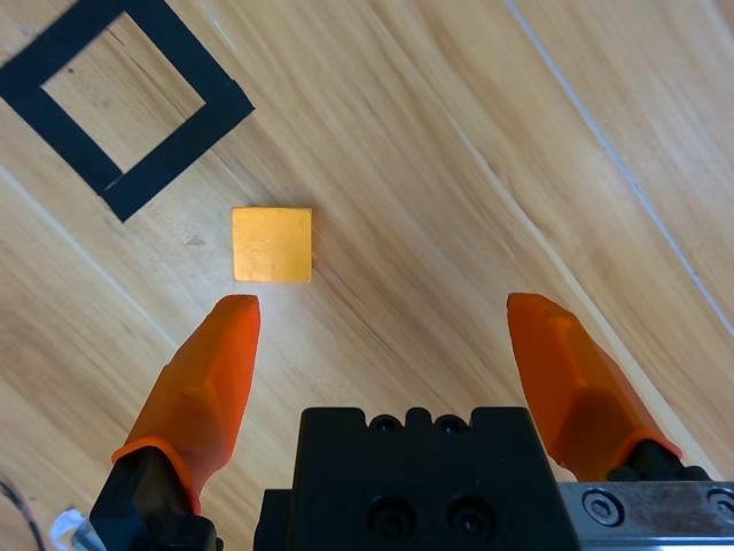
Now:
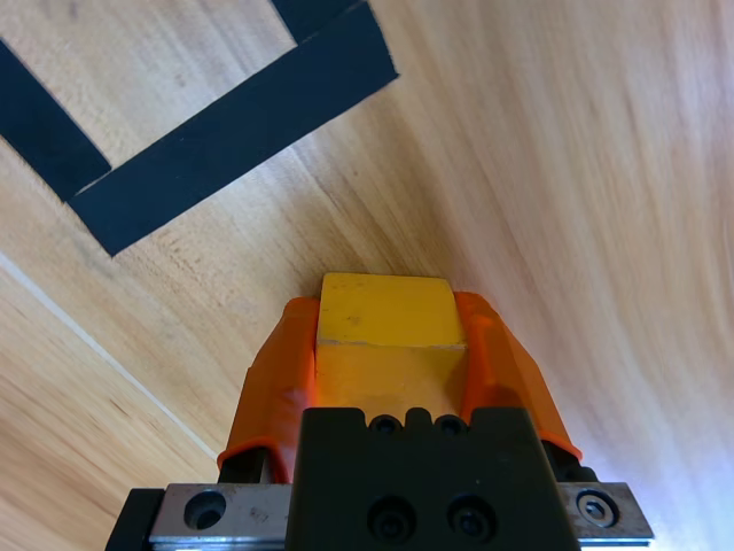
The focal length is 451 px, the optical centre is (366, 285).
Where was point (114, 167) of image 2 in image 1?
[124, 173]
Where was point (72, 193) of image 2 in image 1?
[102, 189]
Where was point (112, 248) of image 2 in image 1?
[123, 218]
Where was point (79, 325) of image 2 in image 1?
[104, 270]
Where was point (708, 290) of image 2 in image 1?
[456, 194]
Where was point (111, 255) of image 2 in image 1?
[122, 222]
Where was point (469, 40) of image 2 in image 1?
[283, 88]
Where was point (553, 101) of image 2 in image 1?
[331, 108]
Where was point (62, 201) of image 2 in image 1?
[97, 194]
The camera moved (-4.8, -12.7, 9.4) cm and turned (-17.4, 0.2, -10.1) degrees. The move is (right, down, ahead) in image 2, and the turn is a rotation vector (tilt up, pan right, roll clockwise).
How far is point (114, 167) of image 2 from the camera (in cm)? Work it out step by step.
In image 1: (124, 173)
Lens distortion: small
Without the rotation = (124, 173) rotated by (17.4, -0.2, 10.1) degrees = (125, -40)
Parallax in y = -40 − 167 = -207 px
Pixels from centre = -40 − 285 = -325 px
Depth = (focal length × move down − pixels from centre × move ahead) ÷ parallax = (451 × (-12.7) − (-325) × 9.4) ÷ (-207) = (-5727.7 − (-3055)) ÷ (-207) = -2672.7 ÷ (-207) = 12.9 cm
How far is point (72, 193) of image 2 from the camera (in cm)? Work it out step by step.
In image 1: (102, 189)
Lens distortion: small
Without the rotation = (102, 189) rotated by (17.4, -0.2, 10.1) degrees = (99, -24)
Parallax in y = -24 − 193 = -217 px
Pixels from centre = -24 − 285 = -309 px
Depth = (focal length × move down − pixels from centre × move ahead) ÷ parallax = (451 × (-12.7) − (-309) × 9.4) ÷ (-217) = (-5727.7 − (-2904.6)) ÷ (-217) = -2823.1 ÷ (-217) = 13.0 cm
